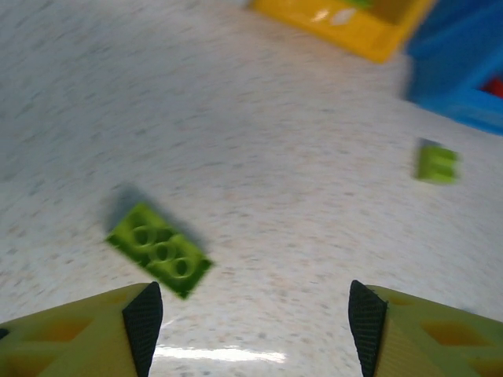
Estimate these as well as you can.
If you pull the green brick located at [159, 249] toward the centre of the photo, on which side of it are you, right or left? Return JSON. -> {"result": "right"}
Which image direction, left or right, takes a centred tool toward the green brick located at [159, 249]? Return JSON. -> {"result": "left"}
